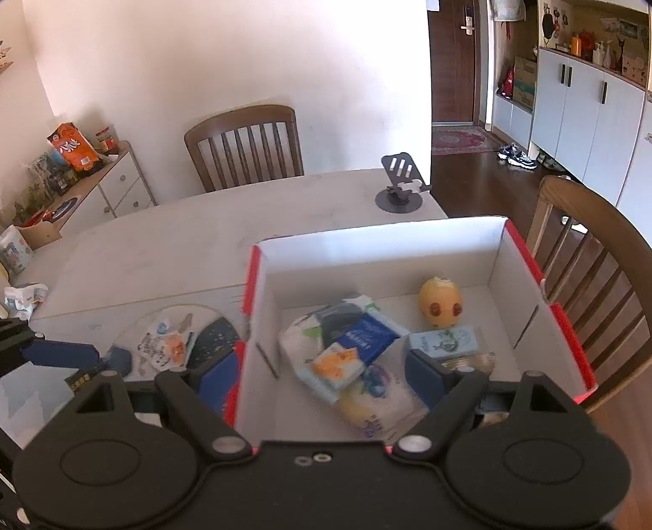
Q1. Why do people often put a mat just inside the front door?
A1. It catches dirt and water from shoes so the floor stays cleaner.

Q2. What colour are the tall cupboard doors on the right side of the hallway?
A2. The cupboard doors are white.

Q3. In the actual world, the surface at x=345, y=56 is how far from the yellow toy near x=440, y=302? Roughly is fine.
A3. 108 cm.

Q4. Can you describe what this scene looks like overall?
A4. A box holding several packaged items and a round object sits at a pale table with wooden chairs around it. Behind it are a plain wall, a small cabinet with snacks on top, and a hallway leading to a door. Black robot or gripper parts fill the bottom of the view.

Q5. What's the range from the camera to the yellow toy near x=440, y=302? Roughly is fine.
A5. 29 cm.

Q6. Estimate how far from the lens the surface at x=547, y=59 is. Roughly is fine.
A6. 142 cm.

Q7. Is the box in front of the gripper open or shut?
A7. It is open.

